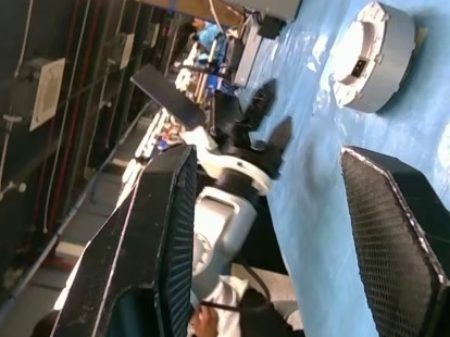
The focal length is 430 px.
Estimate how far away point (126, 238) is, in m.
0.068
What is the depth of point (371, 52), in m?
0.327
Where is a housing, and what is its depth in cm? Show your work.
Pixel: (373, 57)
Edges: (352, 108), (390, 6)
Size in the image = √((390 − 352)² + (108 − 6)²) = 109 px
Actual size ≈ 8.4 cm
Depth = focal length × actual size ÷ size in the image = 430 × 8.4 ÷ 109 = 33.1 cm
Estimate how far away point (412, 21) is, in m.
0.328
